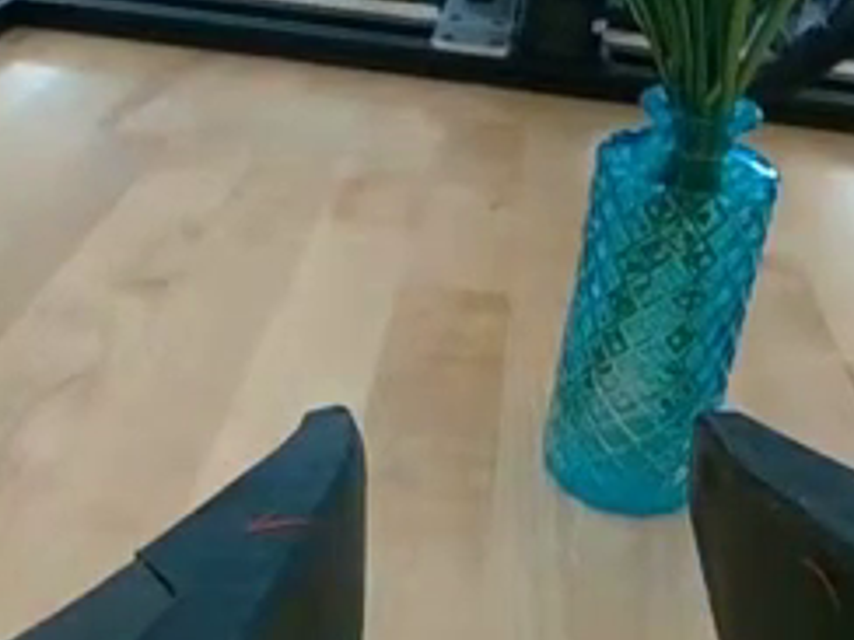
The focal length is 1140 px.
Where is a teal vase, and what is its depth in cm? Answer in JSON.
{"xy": [680, 183], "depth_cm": 33.0}
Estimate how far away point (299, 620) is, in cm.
7.5
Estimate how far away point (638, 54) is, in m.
0.76
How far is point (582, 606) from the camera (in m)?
0.33
